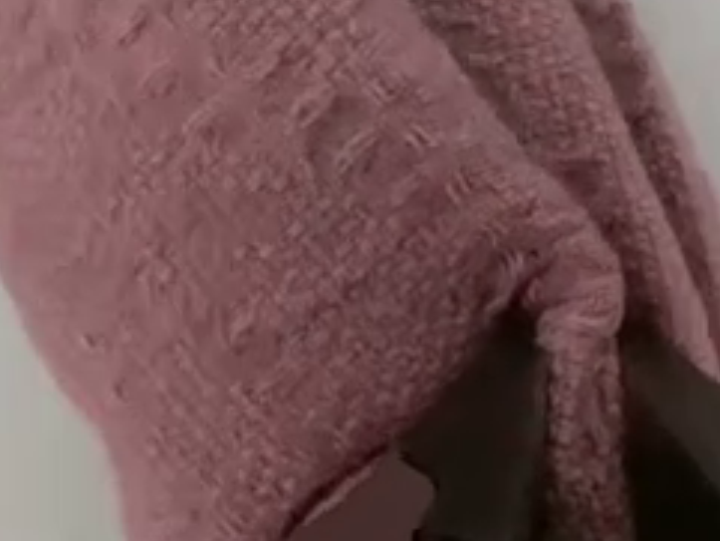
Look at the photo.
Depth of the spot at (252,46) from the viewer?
0.104 meters

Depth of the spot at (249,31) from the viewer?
0.104 meters

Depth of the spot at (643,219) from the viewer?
0.106 meters

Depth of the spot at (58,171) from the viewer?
0.116 meters

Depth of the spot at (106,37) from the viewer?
0.110 meters

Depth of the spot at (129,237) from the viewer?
0.114 meters

